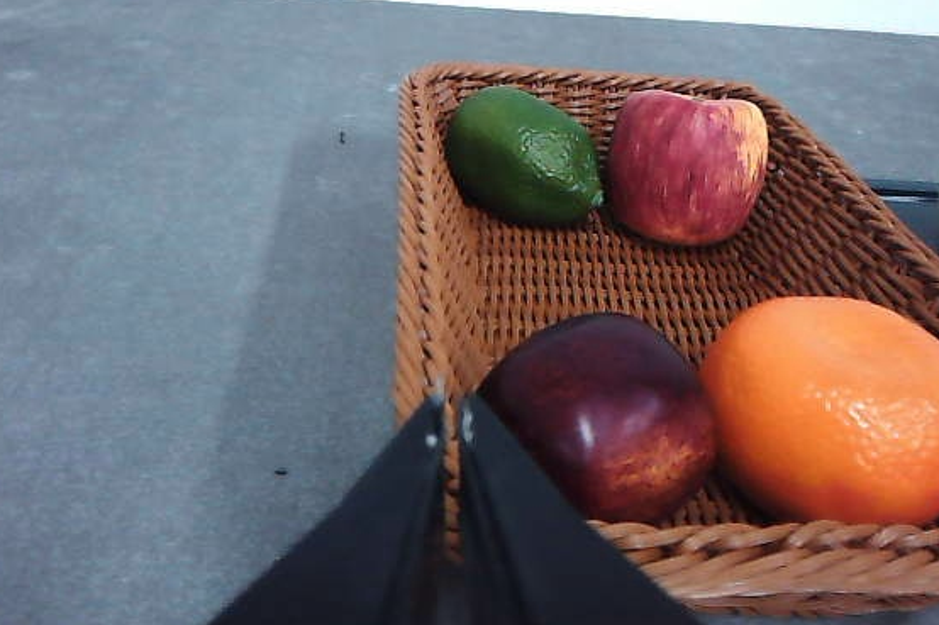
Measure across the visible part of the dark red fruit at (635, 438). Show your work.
Real size: about 5.8 cm
Edge pixels: (543, 330), (687, 499)
Apparent size = sqrt((687 - 543)^2 + (499 - 330)^2) = 222 px
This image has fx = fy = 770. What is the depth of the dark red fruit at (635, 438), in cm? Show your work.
Distance = focal length * real size / apparent size = 770 * 5.8 / 222 = 20.1 cm
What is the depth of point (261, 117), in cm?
47.9
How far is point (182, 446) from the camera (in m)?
0.261
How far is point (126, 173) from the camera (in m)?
0.408
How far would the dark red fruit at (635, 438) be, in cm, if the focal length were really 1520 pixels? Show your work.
Distance = focal length * real size / apparent size = 1520 * 5.8 / 222 = 39.7 cm
